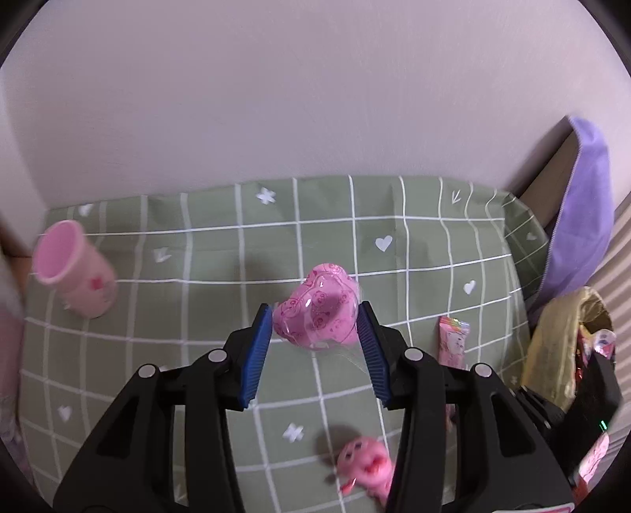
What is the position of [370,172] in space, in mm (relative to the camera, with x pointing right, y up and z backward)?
(54, 76, -214)

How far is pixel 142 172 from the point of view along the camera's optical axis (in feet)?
0.53

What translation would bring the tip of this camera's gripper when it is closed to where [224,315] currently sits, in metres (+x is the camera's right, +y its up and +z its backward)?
(-0.065, -0.010, -0.036)

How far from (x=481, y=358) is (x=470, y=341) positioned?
0.104 feet

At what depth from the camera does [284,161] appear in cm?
19.1

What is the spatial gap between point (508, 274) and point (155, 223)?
1.253 ft

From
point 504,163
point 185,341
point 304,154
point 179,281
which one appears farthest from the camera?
point 504,163

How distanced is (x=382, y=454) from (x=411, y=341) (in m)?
0.11

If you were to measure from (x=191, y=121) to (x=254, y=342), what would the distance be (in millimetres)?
153

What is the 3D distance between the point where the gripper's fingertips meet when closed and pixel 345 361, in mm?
72

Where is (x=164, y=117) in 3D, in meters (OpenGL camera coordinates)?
(-0.105, 0.097, -0.129)

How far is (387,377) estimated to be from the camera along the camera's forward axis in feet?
0.22

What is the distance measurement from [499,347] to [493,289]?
0.248 feet

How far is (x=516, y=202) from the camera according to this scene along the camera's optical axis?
24.3cm

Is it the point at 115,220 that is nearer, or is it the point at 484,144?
the point at 115,220

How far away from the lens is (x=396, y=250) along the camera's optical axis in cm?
20.8

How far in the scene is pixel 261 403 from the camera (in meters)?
0.14

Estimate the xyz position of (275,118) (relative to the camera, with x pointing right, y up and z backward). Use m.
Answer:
(-0.026, 0.097, -0.154)

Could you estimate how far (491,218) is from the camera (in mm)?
234

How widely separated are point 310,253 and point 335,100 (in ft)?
0.41

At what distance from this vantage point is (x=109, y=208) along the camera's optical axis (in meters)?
0.16

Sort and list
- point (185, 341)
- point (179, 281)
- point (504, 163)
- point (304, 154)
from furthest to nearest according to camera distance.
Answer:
point (504, 163) > point (304, 154) > point (179, 281) > point (185, 341)

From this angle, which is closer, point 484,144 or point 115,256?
point 115,256

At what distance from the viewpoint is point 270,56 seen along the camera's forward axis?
0.11 metres

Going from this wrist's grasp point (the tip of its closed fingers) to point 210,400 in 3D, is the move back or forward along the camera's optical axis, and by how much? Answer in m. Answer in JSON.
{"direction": "back", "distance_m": 0.077}

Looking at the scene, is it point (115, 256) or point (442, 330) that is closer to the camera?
point (115, 256)

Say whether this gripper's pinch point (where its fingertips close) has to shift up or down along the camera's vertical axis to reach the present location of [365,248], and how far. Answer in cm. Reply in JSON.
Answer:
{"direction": "up", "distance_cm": 3.9}
